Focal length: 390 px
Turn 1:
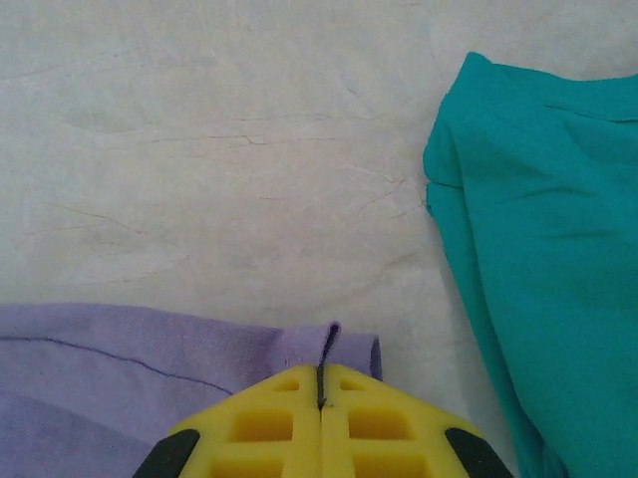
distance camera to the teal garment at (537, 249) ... 11.0 centimetres
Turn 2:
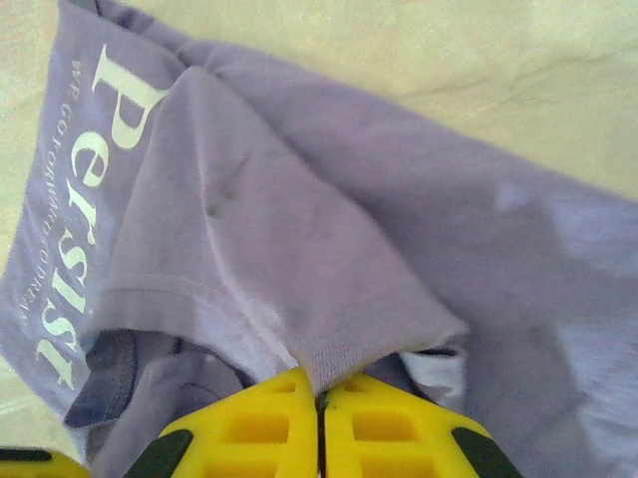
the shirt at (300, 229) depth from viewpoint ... 12.5 centimetres
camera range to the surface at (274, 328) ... 10.4 centimetres
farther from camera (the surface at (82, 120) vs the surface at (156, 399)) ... The surface at (82, 120)
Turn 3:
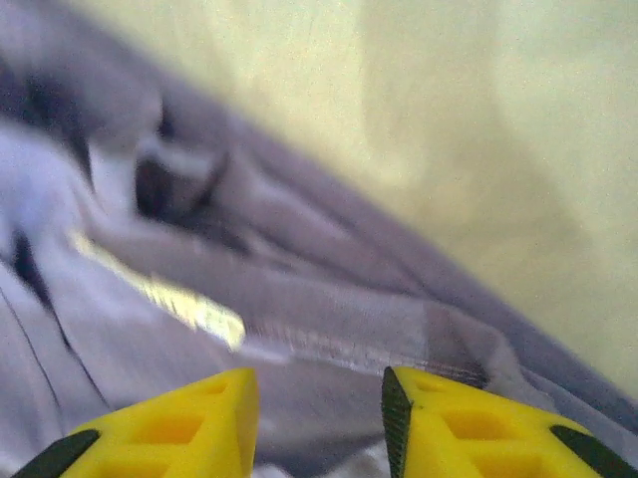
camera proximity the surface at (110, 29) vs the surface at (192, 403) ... The surface at (192, 403)
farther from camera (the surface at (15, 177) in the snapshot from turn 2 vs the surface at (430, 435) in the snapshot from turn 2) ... The surface at (15, 177) in the snapshot from turn 2
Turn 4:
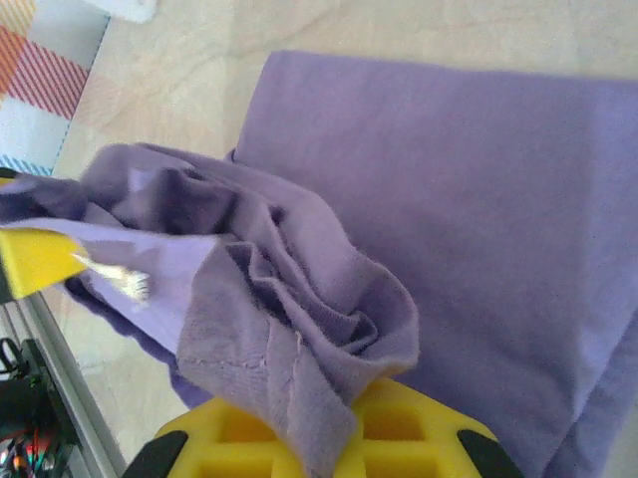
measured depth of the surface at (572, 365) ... 13.4 centimetres
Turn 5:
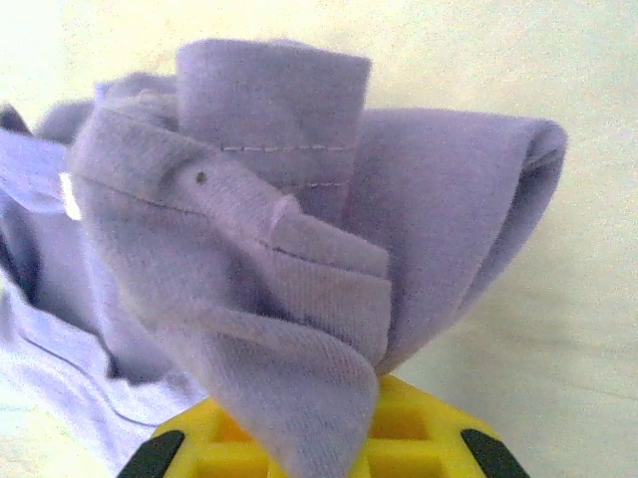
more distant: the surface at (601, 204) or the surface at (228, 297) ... The surface at (601, 204)
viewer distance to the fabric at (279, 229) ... 6.5 centimetres
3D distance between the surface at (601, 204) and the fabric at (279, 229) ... 11.7 centimetres
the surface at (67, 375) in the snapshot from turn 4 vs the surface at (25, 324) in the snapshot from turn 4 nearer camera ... The surface at (67, 375) in the snapshot from turn 4
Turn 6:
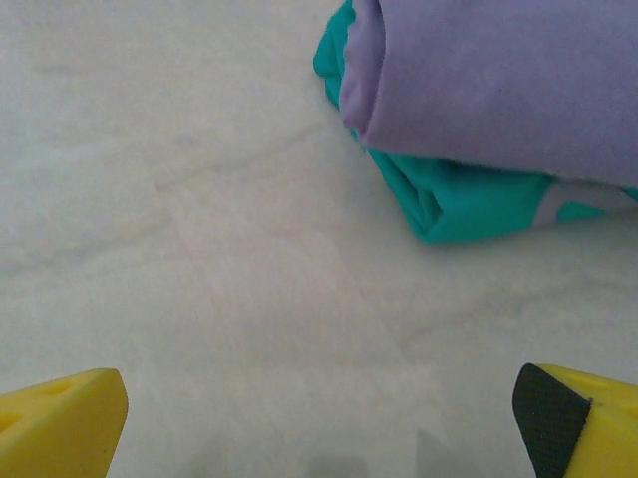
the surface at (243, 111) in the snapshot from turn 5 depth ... 7.3 centimetres
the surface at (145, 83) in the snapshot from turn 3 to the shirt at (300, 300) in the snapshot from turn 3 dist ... 9.0 centimetres
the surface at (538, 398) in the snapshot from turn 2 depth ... 12.4 centimetres
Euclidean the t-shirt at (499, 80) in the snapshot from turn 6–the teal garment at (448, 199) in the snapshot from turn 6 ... 4.6 centimetres
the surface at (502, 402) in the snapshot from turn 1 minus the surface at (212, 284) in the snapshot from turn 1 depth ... -4.0 centimetres
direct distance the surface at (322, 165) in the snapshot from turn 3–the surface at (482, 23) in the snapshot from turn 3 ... 5.1 centimetres
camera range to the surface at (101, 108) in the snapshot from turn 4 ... 52.2 centimetres
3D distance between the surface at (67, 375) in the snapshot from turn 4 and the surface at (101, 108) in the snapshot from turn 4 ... 34.0 centimetres
